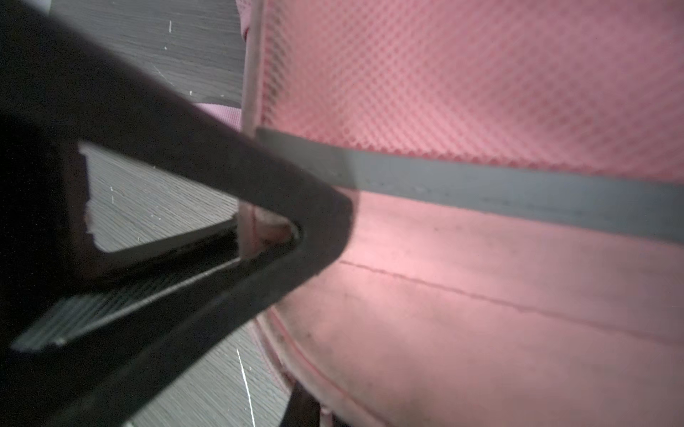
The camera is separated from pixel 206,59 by 19.8 centimetres.
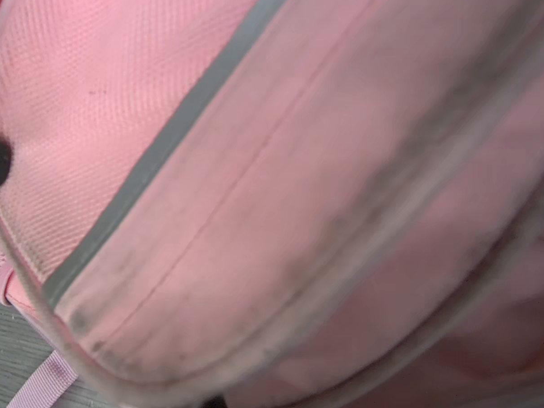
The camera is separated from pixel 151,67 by 8.0 centimetres.
